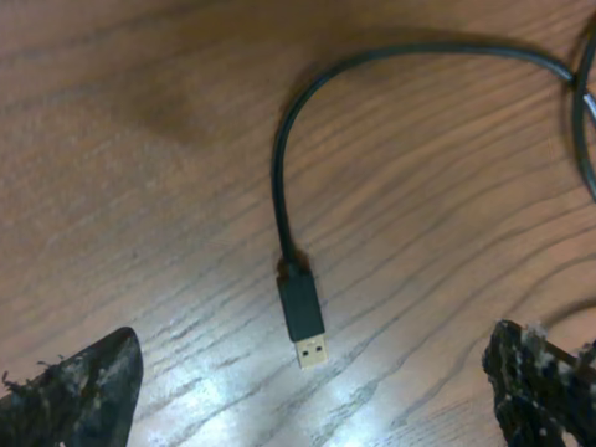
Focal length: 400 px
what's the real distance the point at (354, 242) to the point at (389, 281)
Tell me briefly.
Somewhere around 0.025 m.
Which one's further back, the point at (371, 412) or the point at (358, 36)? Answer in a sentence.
It would be the point at (371, 412).
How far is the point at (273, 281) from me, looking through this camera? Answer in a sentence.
I'd say 0.175 m.
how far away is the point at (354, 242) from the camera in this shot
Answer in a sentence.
I'd estimate 0.175 m.
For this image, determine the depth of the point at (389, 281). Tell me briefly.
Looks like 0.181 m.
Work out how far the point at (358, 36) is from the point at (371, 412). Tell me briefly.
Around 0.170 m.
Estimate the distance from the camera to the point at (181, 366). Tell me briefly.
Depth: 0.178 m.
